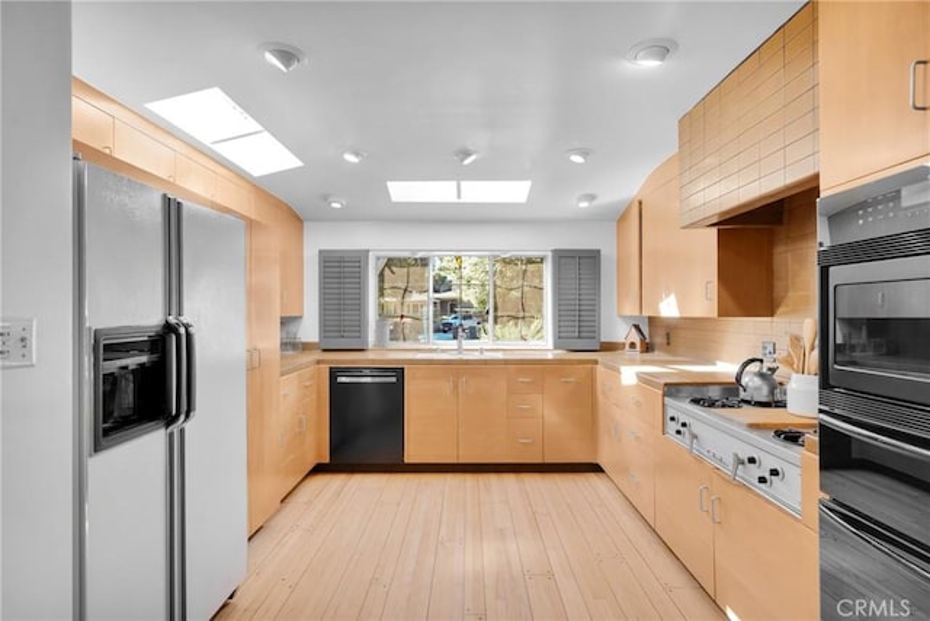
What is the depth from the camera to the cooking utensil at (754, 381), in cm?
255.3
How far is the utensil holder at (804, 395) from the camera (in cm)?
218.8
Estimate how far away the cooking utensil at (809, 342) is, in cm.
228.4
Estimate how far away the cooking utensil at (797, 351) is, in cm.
232.8
